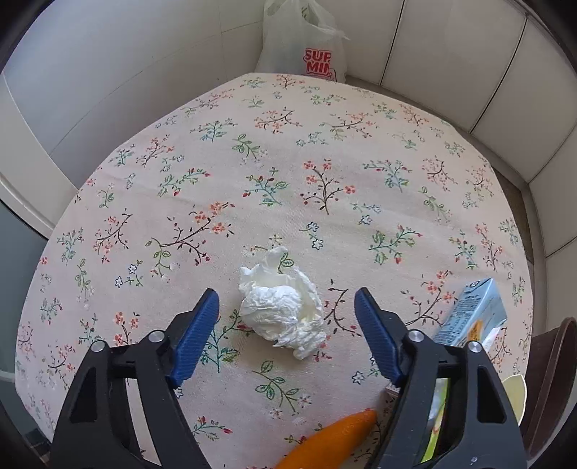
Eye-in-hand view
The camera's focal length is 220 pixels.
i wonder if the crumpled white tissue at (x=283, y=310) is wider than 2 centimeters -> Yes
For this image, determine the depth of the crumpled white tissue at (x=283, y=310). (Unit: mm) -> 121 millimeters
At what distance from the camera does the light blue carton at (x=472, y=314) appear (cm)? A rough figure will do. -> 11 centimeters
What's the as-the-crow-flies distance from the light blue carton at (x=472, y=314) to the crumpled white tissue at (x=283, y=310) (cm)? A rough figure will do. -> 14 centimeters
